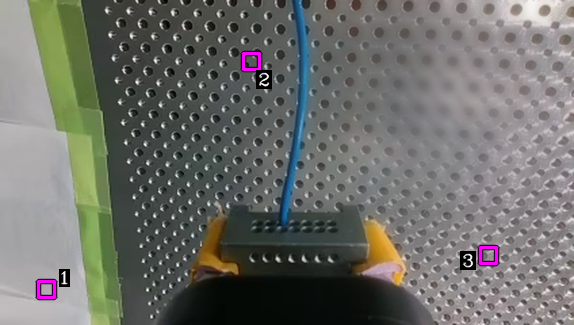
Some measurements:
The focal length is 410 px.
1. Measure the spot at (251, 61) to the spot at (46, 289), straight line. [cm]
39.2 cm
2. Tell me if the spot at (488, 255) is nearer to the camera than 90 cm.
yes
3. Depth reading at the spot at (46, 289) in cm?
50.8 cm
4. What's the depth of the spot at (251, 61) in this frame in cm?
35.3 cm
